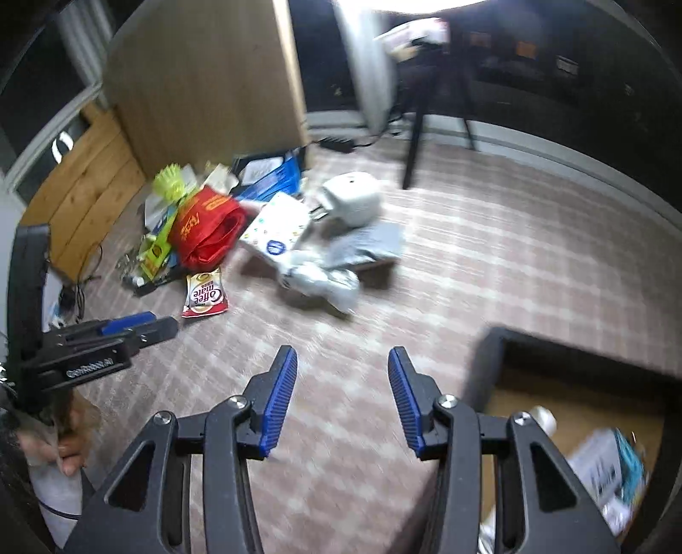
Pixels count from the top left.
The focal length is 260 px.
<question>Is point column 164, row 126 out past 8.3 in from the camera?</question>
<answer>Yes.</answer>
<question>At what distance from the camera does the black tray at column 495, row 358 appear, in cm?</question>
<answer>14.7 cm.</answer>
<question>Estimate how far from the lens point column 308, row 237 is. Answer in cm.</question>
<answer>29.3 cm.</answer>
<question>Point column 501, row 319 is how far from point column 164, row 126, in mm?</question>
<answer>651 mm.</answer>
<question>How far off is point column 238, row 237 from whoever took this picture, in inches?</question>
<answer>12.5 in.</answer>
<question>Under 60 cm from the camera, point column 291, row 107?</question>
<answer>Yes.</answer>
